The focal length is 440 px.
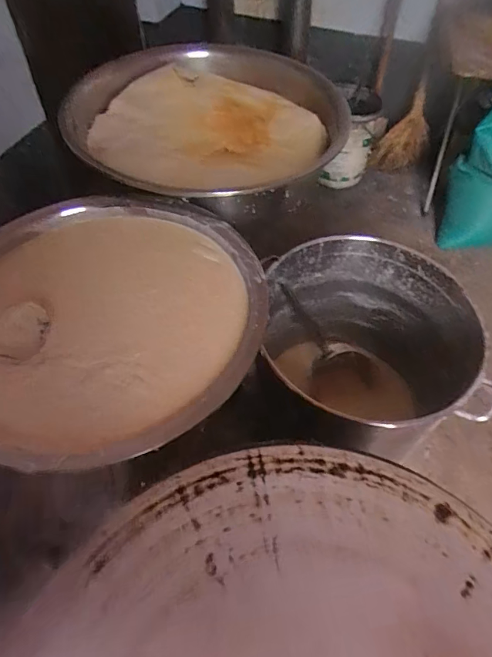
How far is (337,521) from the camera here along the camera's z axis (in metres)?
0.511

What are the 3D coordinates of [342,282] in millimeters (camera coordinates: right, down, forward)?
(275, -133, 1220)

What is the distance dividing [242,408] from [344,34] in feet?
5.696

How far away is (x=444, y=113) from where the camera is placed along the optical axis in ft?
5.969

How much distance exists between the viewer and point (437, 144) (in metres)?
1.922

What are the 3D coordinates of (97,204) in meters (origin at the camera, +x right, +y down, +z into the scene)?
(-0.307, -0.259, 0.905)

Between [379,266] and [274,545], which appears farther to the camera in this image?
[379,266]

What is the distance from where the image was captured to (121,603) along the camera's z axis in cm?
47.0

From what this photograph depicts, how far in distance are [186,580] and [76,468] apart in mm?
214

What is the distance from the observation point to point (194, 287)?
0.802 meters

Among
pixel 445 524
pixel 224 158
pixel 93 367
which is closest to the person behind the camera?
pixel 445 524

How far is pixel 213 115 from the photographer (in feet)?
3.661

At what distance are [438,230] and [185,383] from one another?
1481 mm

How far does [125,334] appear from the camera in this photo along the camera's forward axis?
0.747m

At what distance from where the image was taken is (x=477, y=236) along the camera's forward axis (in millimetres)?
1697

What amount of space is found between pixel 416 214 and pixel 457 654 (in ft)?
5.641

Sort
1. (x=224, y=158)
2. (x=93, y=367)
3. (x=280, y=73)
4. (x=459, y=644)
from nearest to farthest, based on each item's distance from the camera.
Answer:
(x=459, y=644)
(x=93, y=367)
(x=224, y=158)
(x=280, y=73)

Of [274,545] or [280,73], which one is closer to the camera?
[274,545]

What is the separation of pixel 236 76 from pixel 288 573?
4.094 ft

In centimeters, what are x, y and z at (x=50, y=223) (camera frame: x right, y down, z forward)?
(-38.8, -21.1, 87.8)

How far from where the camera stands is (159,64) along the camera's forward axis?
115.8cm

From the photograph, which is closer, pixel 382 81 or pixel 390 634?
pixel 390 634

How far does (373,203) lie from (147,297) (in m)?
1.449
